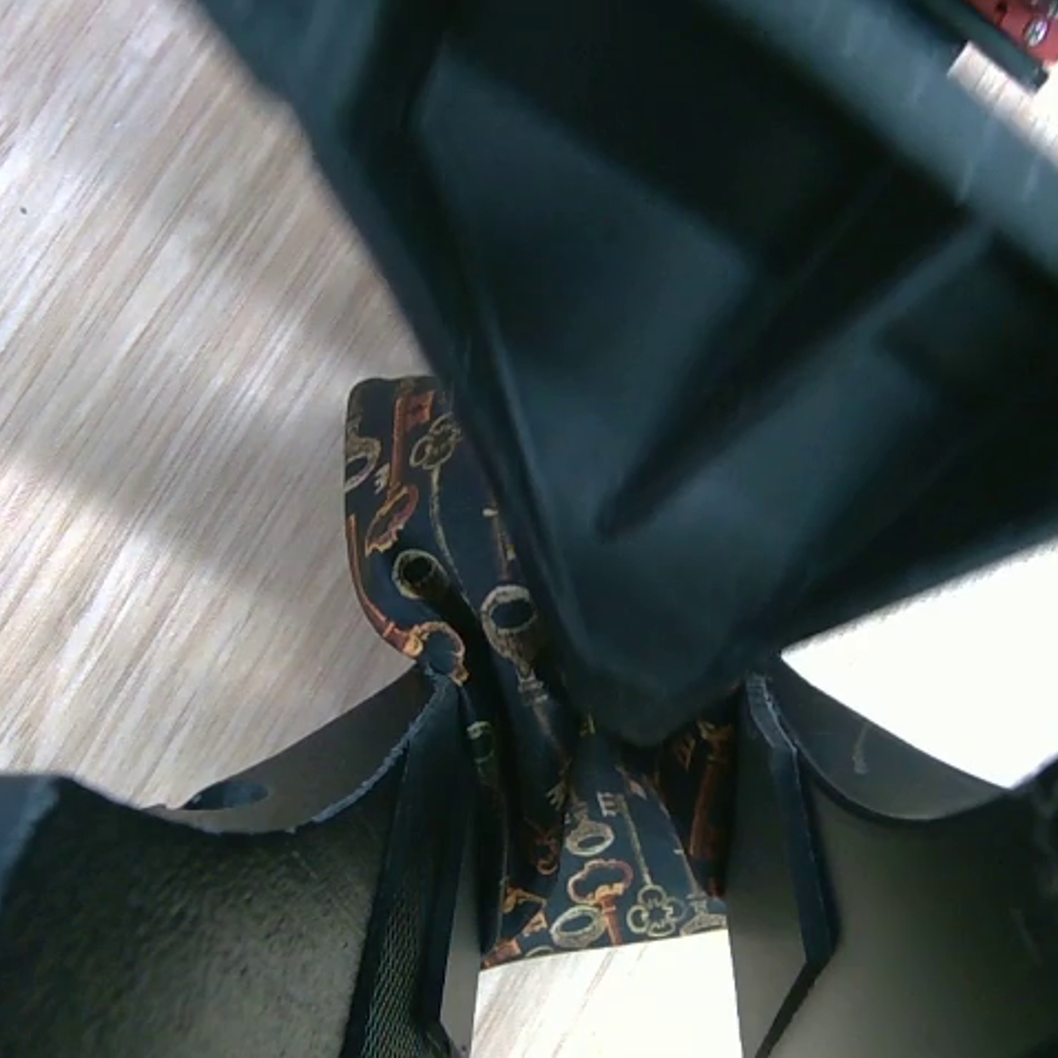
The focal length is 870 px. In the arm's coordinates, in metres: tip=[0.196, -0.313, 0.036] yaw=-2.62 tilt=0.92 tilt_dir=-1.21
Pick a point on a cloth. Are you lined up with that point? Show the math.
Cloth: at (605, 835)
Going straight down, the gripper lands at: (604, 638)
Offset right in the image ≈ -0.006 m
Offset up in the image ≈ -0.023 m
Image right, in the arm's axes = (cos(yaw), sin(yaw)) = (cos(-2.62), sin(-2.62)) = (-0.867, -0.498)
Image up, in the arm's axes = (-sin(yaw), cos(yaw)) = (0.498, -0.867)
Move = offset right · image right + offset up · image up = -0.006 · (-0.867, -0.498) + (-0.023) · (0.498, -0.867) = (-0.006, 0.023) m
New position = tip + move = (0.196, -0.313) + (-0.006, 0.023) = (0.190, -0.290) m
Distance to move = √((-0.006)² + 0.023²) = 0.024 m
Lined up (within 0.02 m)? 0.024 ≥ 0.02, so no
